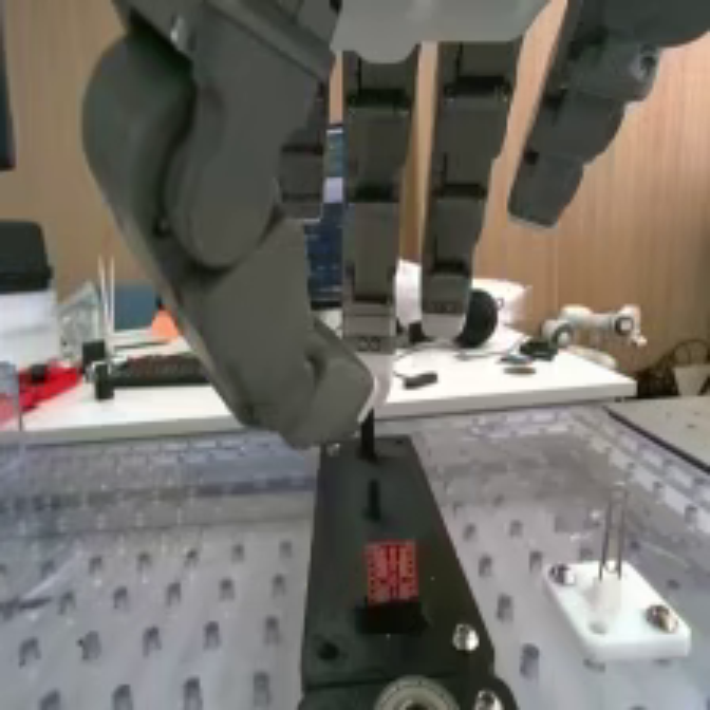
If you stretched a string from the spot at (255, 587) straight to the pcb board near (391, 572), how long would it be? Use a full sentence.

The real-world distance between the spot at (255, 587) and the pcb board near (391, 572) is approximately 7.3 cm.

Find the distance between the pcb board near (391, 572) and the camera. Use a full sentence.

The distance between the lens and the pcb board near (391, 572) is 17.0 cm.

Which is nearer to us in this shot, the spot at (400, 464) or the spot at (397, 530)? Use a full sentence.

Comparing the spot at (400, 464) and the spot at (397, 530), the smaller distance from the camera belongs to the spot at (397, 530).

